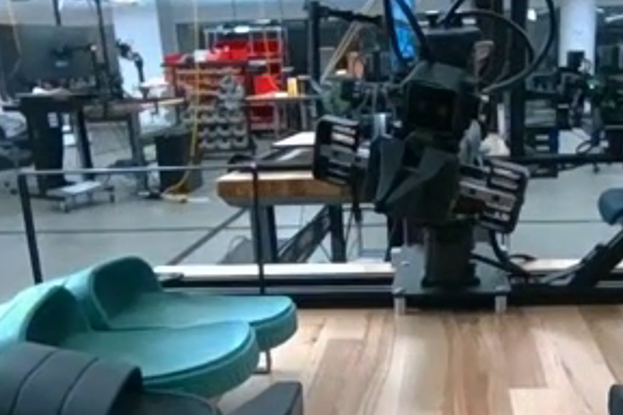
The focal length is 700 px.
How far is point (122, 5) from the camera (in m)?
4.65
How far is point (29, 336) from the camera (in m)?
0.44
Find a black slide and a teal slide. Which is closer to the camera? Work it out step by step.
Black slide: pixel (59, 407), depth ~ 35.0 cm
Teal slide: pixel (126, 301), depth ~ 56.2 cm
Depths: 35.0 < 56.2
Closer to the camera: black slide
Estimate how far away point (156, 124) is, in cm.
486.5
